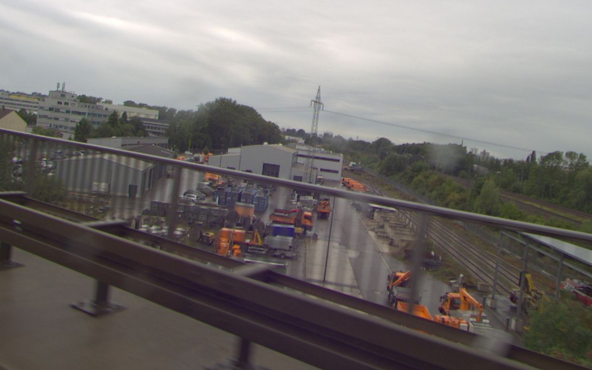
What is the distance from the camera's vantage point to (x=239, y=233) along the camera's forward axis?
64597mm

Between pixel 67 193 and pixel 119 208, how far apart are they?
2.49ft

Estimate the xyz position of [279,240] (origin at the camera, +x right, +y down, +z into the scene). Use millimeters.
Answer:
(-2180, 6931, 66996)

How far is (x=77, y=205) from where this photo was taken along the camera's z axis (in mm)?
5409

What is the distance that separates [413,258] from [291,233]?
17386 millimetres

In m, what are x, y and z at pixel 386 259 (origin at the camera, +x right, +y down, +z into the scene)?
(12.79, 10.04, 71.54)

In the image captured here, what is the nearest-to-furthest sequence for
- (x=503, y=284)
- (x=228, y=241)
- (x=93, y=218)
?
(x=228, y=241)
(x=503, y=284)
(x=93, y=218)

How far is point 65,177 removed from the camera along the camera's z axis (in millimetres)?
5452

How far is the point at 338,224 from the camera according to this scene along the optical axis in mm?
3689

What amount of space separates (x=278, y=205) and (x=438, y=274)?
216 feet

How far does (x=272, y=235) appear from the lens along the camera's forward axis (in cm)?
6907

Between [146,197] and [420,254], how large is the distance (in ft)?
230

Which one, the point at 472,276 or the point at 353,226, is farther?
the point at 472,276

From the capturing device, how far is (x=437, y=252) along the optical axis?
74794mm

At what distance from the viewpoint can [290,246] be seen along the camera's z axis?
6740cm

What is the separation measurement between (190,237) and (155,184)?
6354 cm

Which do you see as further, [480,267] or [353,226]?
[480,267]

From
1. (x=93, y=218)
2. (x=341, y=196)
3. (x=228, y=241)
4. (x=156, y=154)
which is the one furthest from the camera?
(x=93, y=218)

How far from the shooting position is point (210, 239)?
65430 mm

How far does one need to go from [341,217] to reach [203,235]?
65.2 metres

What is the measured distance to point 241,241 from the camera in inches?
2561

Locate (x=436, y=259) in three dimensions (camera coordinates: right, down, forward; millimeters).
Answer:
(19570, 9870, 70728)
